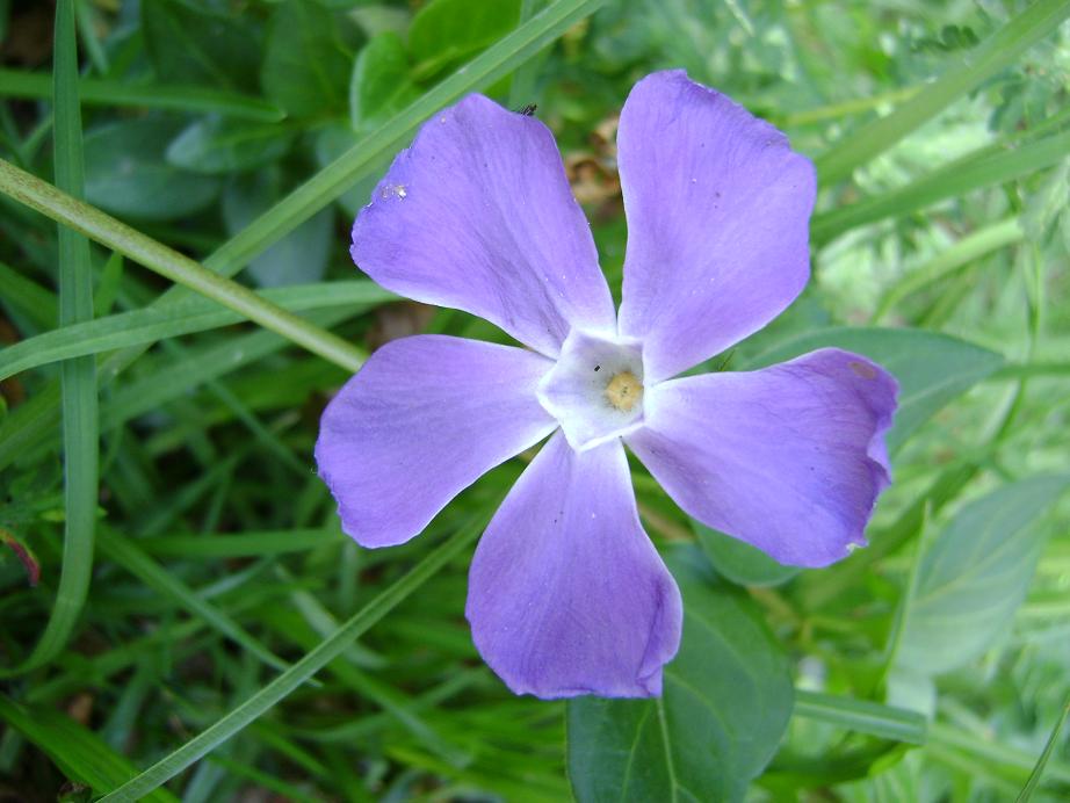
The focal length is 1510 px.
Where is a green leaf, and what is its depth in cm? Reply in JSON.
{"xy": [908, 363], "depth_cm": 13.2}
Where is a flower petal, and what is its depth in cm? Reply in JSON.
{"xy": [706, 221], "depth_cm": 11.1}
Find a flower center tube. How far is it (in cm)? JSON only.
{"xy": [595, 388], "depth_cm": 12.2}
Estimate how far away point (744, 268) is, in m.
0.111
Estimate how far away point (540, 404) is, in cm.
11.8
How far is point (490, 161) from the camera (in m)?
0.111
